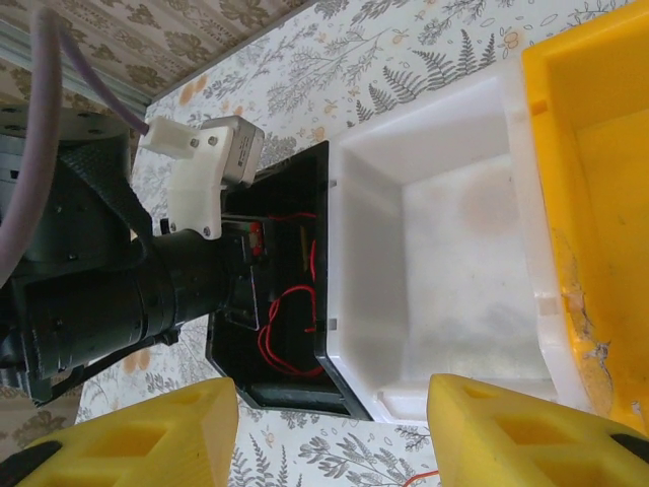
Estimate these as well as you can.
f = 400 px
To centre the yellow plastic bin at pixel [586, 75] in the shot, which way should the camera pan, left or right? Right
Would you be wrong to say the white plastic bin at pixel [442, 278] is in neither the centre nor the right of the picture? Yes
